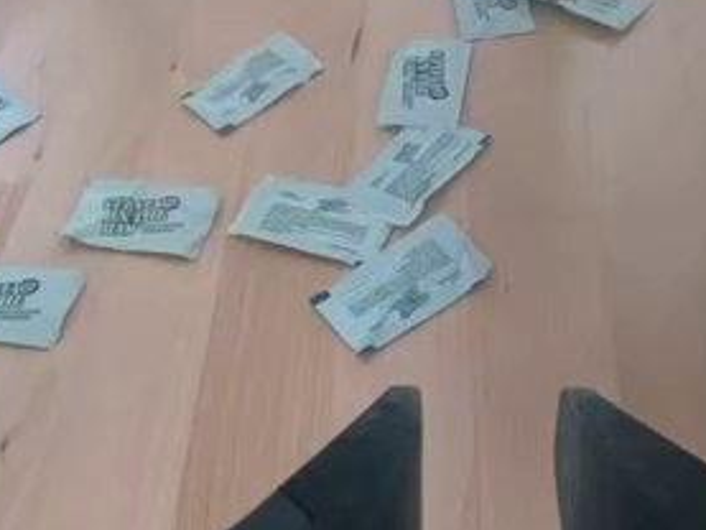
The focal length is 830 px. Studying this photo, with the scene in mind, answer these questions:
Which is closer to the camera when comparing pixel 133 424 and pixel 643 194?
pixel 133 424

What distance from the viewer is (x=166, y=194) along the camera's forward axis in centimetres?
35.0

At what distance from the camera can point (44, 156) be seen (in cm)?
38.0

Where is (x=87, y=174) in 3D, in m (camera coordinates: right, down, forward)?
(-0.114, -0.039, 0.368)

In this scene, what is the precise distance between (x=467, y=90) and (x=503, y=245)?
0.09 m

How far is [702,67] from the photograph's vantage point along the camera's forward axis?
0.35 meters

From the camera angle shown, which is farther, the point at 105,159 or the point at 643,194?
the point at 105,159

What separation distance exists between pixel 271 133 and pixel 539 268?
0.453 ft

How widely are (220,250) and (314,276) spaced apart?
41mm

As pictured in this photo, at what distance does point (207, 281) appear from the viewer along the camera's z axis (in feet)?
1.04

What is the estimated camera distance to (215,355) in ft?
0.97

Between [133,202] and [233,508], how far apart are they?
14.9cm

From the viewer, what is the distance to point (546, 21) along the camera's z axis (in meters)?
0.39

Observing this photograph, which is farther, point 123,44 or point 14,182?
point 123,44

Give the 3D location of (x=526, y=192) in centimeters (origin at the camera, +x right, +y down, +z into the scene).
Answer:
(6.9, -2.9, 32.3)

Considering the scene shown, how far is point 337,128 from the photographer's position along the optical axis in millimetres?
365

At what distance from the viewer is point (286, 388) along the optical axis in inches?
11.10

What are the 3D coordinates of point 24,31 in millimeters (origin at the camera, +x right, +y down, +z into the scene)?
(-172, -122, 450)

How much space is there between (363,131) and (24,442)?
0.18 m

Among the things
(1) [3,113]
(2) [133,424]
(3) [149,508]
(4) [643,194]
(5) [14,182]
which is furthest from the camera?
(1) [3,113]

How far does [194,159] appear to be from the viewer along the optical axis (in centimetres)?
36.6

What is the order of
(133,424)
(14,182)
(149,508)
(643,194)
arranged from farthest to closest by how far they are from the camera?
(14,182)
(643,194)
(133,424)
(149,508)

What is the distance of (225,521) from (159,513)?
2.2 cm
